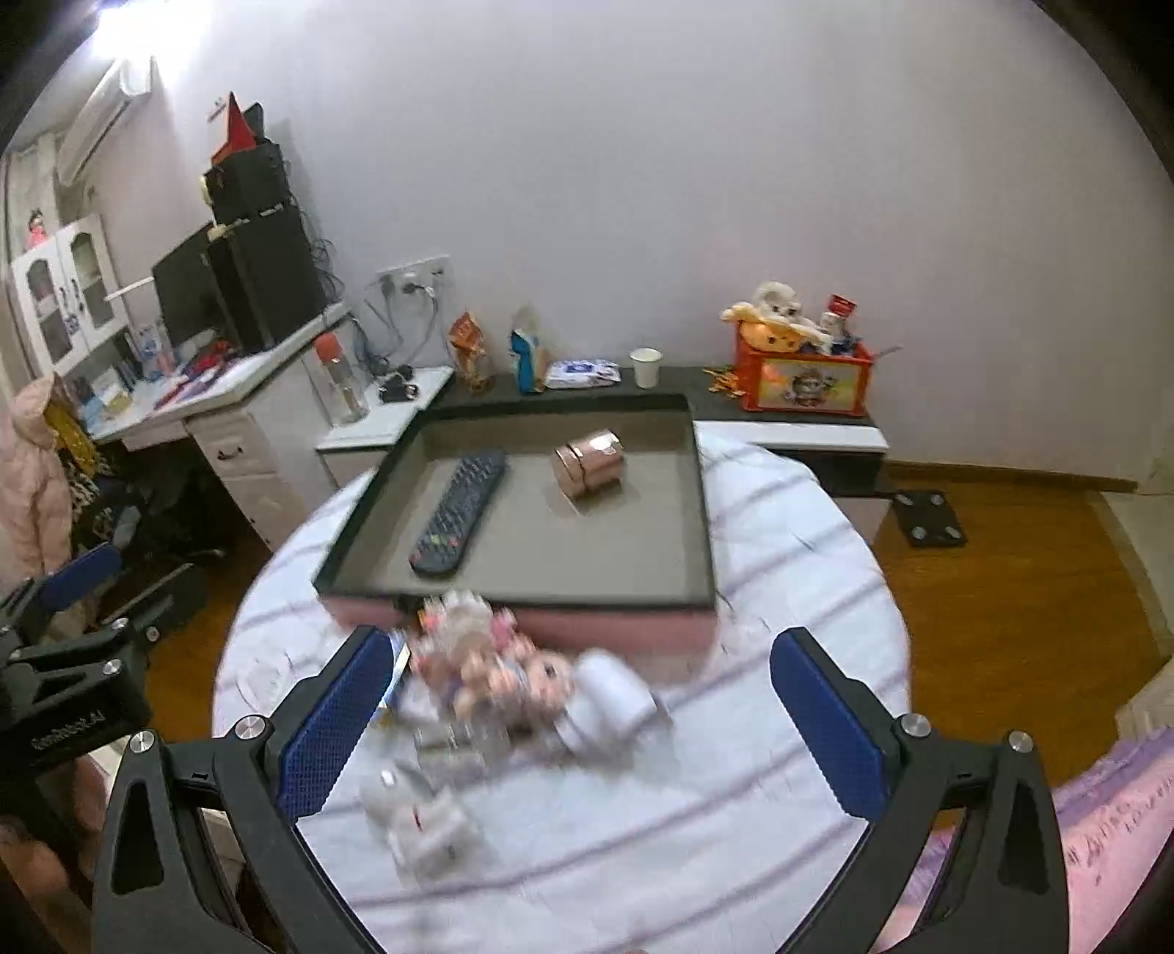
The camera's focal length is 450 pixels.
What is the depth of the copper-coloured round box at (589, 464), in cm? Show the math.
Physical span ≈ 4.6 cm
Edge pixels: (580, 439), (599, 490)
Span in pixels = √((599 − 580)² + (490 − 439)²) = 54 px
Depth = focal length × physical span / span in pixels = 450 × 4.6 / 54 = 38.3 cm
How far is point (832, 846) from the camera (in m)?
0.167
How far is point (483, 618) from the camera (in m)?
0.243
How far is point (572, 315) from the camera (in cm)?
117.5
